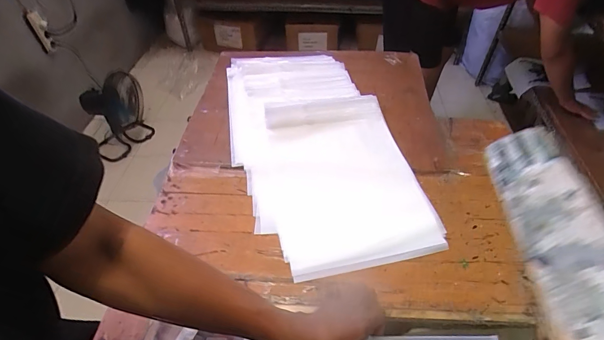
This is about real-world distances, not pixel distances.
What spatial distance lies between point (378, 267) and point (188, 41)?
1.985m

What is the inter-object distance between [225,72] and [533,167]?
0.808 m

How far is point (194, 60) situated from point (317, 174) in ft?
5.348

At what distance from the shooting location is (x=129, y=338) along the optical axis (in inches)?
19.52

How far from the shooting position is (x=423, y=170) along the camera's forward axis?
0.684 metres

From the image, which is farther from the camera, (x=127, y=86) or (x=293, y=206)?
(x=127, y=86)

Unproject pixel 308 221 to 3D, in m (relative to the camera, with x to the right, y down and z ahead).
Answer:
(0.012, 0.092, 0.615)

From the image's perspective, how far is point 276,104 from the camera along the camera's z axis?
0.756m

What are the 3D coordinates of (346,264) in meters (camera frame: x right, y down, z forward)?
(0.074, 0.156, 0.560)

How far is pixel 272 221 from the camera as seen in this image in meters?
0.627

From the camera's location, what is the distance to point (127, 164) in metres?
1.778

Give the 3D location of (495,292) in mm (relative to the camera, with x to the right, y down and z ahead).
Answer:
(305, 192, 518)

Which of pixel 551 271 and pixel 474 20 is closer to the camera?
pixel 551 271

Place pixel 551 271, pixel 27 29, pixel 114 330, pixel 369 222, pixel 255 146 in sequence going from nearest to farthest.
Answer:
1. pixel 551 271
2. pixel 114 330
3. pixel 369 222
4. pixel 255 146
5. pixel 27 29

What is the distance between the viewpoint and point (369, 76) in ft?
3.054

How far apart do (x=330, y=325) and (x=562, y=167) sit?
13.19 inches

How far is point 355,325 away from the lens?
1.406 ft

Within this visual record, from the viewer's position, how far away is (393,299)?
0.518 meters

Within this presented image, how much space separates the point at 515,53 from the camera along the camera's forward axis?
1938 millimetres

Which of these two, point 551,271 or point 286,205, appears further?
point 286,205

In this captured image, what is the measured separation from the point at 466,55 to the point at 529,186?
242.6 cm

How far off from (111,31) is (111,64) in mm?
161

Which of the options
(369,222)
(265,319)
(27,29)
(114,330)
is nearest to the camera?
(265,319)
